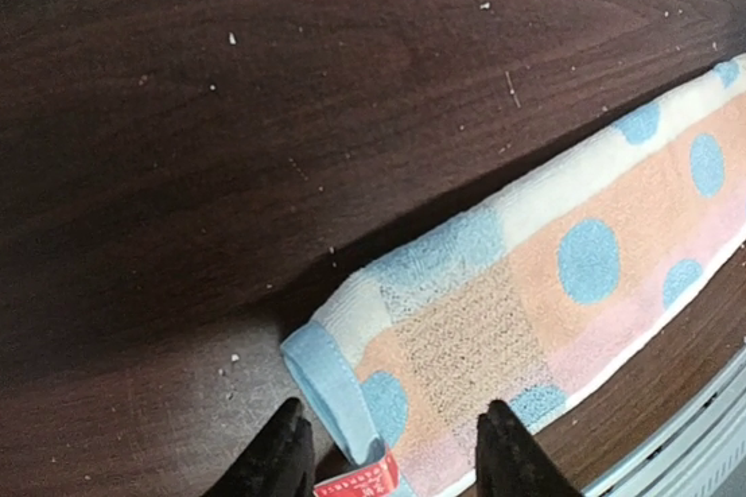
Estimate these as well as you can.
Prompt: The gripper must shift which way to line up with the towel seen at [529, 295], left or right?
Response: Right.

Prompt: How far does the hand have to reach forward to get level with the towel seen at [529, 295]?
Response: 9.9 centimetres.

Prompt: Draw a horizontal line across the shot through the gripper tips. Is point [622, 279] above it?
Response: Yes.

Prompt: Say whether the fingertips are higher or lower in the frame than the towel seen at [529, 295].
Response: Lower.

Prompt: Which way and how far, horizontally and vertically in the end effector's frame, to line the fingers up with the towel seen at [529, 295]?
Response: 6.3 centimetres right, 4.2 centimetres down.

